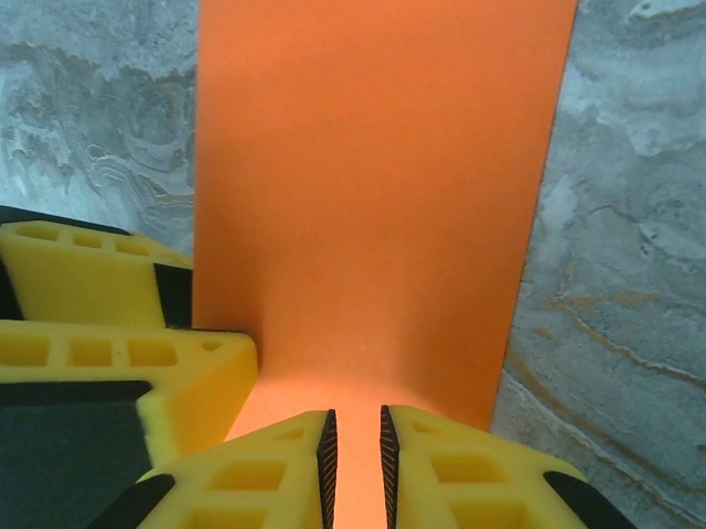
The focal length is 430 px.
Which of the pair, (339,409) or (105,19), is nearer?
(339,409)

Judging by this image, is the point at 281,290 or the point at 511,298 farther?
the point at 281,290

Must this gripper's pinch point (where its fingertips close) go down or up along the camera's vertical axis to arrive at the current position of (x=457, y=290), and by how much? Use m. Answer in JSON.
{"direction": "up", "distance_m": 0.030}

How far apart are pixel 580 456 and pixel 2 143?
34.3cm

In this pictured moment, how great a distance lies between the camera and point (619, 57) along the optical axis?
7.2 cm

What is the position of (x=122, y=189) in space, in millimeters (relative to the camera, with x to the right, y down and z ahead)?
(-98, -32, 181)

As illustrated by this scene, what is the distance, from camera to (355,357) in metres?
0.11

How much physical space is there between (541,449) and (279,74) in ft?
0.35

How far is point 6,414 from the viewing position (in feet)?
0.22

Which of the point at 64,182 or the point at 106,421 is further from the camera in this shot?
the point at 64,182

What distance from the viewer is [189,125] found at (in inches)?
5.82

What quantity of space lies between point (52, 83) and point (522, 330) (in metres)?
0.24

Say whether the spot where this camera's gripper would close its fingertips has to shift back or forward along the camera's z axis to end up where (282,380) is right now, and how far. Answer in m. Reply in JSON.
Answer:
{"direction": "forward", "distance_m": 0.028}

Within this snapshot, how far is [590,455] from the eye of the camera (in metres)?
0.08

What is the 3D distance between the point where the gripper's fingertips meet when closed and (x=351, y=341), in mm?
23

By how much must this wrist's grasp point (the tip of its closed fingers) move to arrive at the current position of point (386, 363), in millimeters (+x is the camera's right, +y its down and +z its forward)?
(7, -11, 12)

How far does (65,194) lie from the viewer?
0.22 meters

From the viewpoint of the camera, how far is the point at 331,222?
0.11 meters

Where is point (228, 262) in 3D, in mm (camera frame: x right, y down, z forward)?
(-36, -1, 123)

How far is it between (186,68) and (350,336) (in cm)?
10.8

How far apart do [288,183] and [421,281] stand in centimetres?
4.3

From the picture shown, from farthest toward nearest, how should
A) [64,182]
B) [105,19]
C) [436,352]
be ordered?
[64,182], [105,19], [436,352]

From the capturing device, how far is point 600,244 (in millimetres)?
77

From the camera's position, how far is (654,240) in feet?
0.24

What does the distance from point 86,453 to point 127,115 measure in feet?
0.46

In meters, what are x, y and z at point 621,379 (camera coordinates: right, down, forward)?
(0.049, 0.021, 0.078)

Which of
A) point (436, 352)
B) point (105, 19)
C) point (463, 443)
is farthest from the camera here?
point (105, 19)
